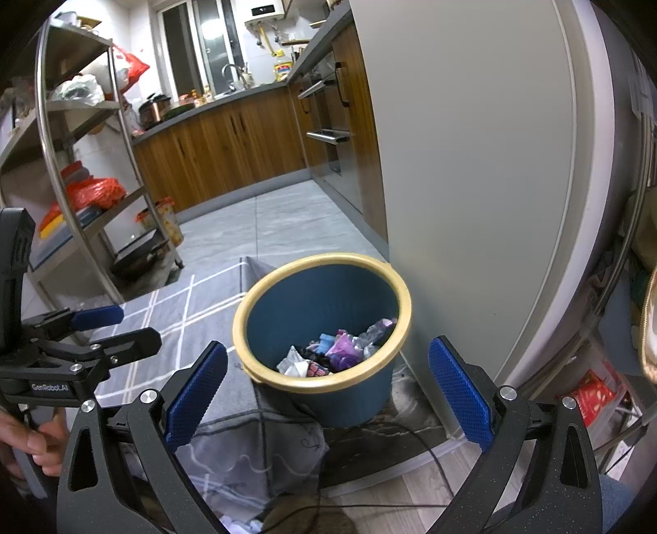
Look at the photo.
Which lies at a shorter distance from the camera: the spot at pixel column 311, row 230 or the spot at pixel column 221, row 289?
The spot at pixel column 221, row 289.
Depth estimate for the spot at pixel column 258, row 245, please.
112.9cm.
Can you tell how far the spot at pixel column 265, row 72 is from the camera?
163.8cm.
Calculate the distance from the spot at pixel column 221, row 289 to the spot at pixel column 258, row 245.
66.3cm.
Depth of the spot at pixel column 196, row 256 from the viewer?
119.3cm.
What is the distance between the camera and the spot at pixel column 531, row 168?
12.1cm.
